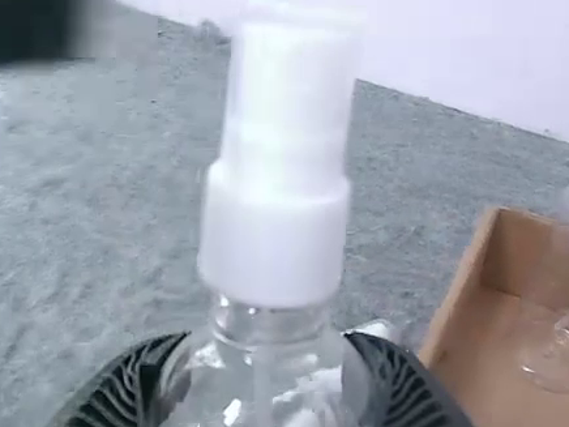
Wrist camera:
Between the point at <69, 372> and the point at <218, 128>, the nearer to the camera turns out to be the point at <69, 372>.
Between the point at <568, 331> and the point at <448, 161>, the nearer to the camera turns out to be the point at <568, 331>.
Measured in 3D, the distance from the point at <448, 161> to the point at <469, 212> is 50mm.
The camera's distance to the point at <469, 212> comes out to 350mm.
